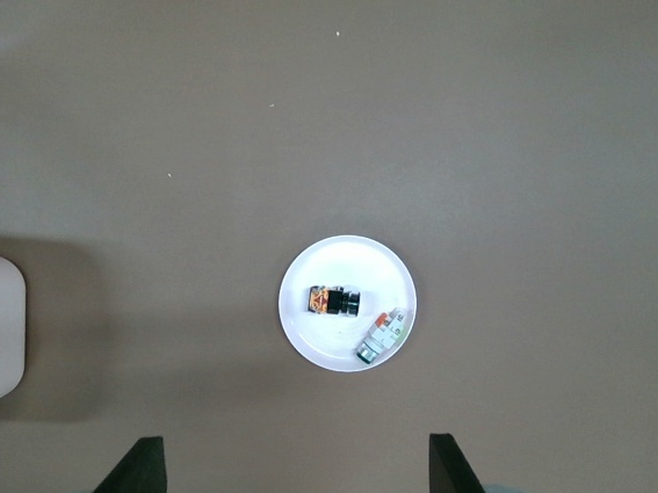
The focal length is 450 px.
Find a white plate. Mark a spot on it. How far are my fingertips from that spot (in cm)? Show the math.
Where the fingertips would meet: at (296, 443), depth ≈ 16.4 cm
White plate: at (359, 263), depth ≈ 61.4 cm
Forward = object depth - fingertip depth = 61.4 - 16.4 = 45.0 cm
Right of the fingertips ≈ 5.6 cm
Down from the fingertips ≈ -8.2 cm
Distance = √(forward² + right² + down²) = √(45.0² + 5.6² + (-8.2)²) = 46.1 cm
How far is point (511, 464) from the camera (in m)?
0.64
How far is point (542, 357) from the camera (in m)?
0.62
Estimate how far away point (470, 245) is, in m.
0.61
